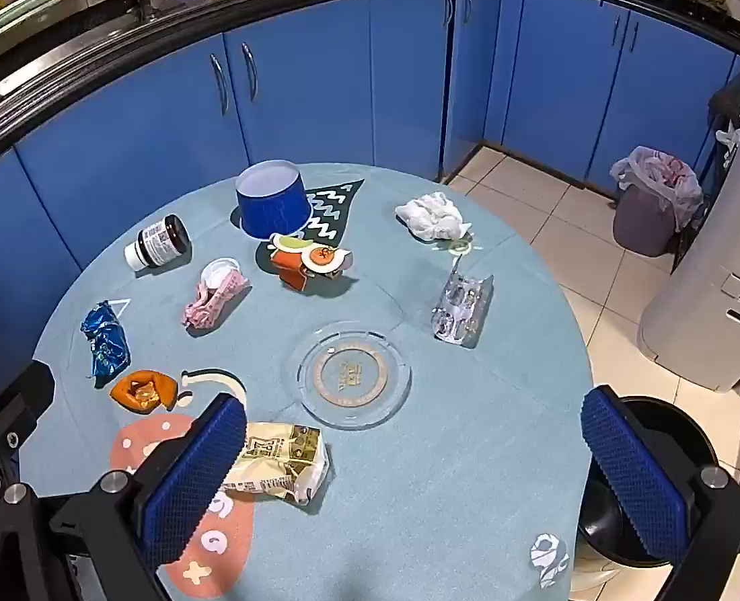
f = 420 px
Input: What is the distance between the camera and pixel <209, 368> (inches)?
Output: 13.1 in
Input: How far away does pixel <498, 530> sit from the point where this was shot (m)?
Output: 0.233 m
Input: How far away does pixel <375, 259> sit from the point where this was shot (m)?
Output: 0.402 m
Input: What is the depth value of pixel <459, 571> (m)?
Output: 0.219 m
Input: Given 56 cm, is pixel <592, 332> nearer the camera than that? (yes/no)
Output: no
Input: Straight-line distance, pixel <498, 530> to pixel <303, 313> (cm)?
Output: 23.9 cm
